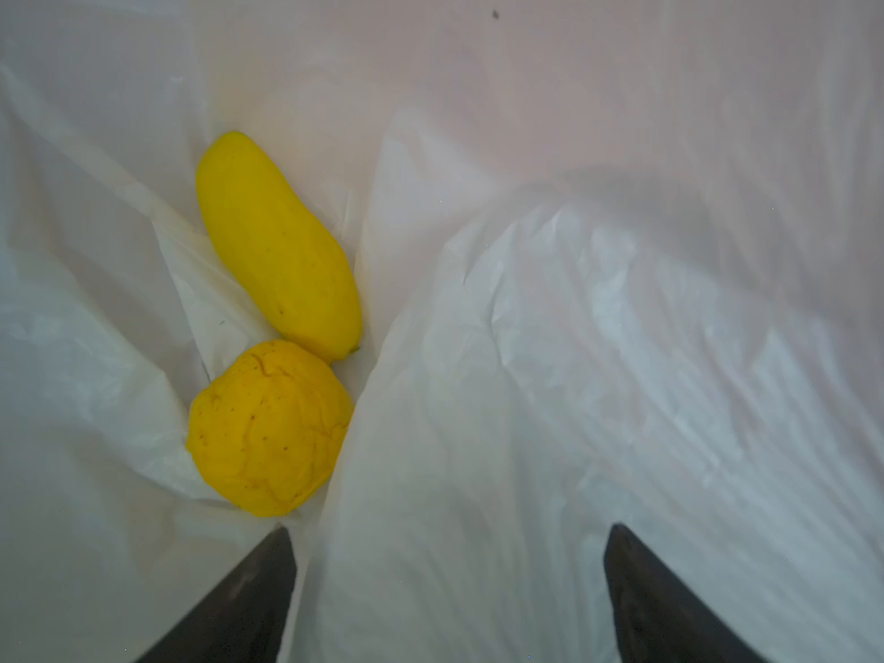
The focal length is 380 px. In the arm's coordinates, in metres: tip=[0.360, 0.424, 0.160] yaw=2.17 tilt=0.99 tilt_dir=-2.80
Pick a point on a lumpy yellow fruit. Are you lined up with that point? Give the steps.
Lumpy yellow fruit: pixel (268, 425)
Going straight down, the gripper lands at: (351, 543)
Error right in the picture ≈ -0.050 m
Error up in the picture ≈ 0.046 m
Picture right, in the arm's axes = (cos(yaw), sin(yaw)) = (cos(2.17), sin(2.17)) = (-0.564, 0.826)
Picture up, in the arm's axes = (-sin(yaw), cos(yaw)) = (-0.826, -0.564)
Move = error right × picture right + error up × picture up = -0.050 × (-0.564, 0.826) + 0.046 × (-0.826, -0.564) = (-0.010, -0.067) m
New position = tip + move = (0.360, 0.424) + (-0.010, -0.067) = (0.350, 0.357) m
Distance to move = √((-0.010)² + (-0.067)²) = 0.068 m
Lined up (within 0.02 m)? 0.068 ≥ 0.02, so no
